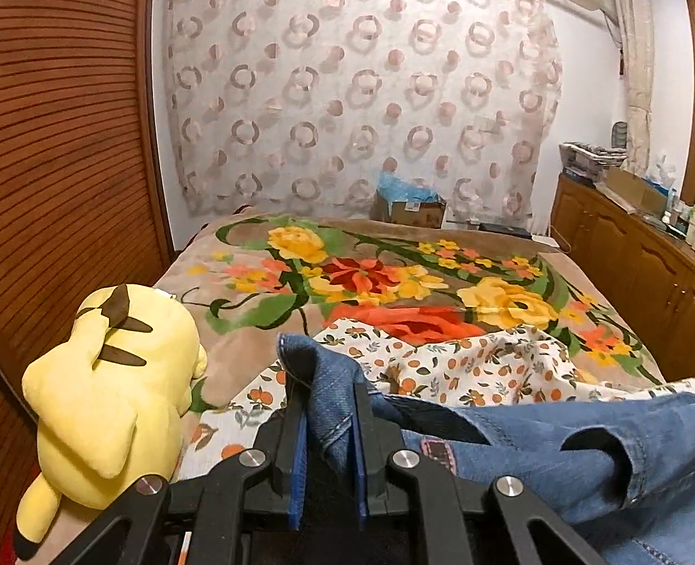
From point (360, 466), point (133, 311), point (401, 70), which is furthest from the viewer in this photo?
point (401, 70)

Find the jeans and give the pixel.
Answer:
[667, 470]

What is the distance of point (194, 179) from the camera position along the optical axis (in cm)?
183.3

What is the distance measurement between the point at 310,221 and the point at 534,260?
0.88m

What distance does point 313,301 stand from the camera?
0.82 meters

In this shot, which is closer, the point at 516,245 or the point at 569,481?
the point at 569,481

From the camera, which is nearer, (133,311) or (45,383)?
(45,383)

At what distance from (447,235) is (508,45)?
51.42 inches

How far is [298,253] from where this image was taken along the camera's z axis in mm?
1037

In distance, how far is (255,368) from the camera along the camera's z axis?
1.984 ft

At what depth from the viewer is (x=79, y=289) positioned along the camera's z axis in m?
0.58

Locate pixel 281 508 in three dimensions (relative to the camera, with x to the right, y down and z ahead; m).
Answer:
(-0.014, 0.049, 0.061)

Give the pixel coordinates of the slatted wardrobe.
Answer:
(37, 162)

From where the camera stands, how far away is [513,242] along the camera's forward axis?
1316 millimetres

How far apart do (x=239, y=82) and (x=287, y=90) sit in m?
0.27

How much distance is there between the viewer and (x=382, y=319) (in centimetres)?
79.2

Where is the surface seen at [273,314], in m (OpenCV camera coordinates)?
(-0.164, 0.071, 0.742)

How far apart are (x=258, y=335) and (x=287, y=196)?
1.37 m

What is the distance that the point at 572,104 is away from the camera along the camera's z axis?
1.59 m
